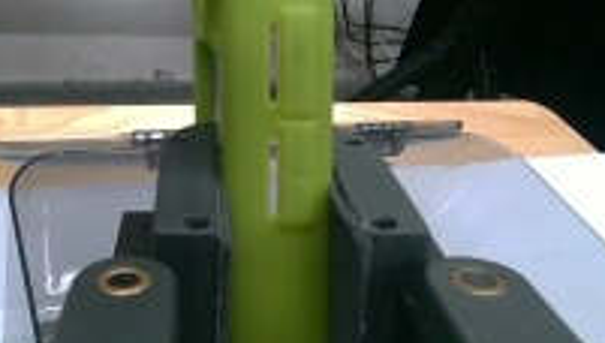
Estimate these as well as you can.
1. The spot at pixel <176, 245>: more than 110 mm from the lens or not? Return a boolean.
false
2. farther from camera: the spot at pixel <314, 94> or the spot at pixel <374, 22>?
spot at pixel <374, 22>
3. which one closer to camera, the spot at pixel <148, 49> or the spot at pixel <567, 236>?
spot at pixel <567, 236>
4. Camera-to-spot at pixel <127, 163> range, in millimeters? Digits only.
231
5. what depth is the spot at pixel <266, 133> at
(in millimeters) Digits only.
89
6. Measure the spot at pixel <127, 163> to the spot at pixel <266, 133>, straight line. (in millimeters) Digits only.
154
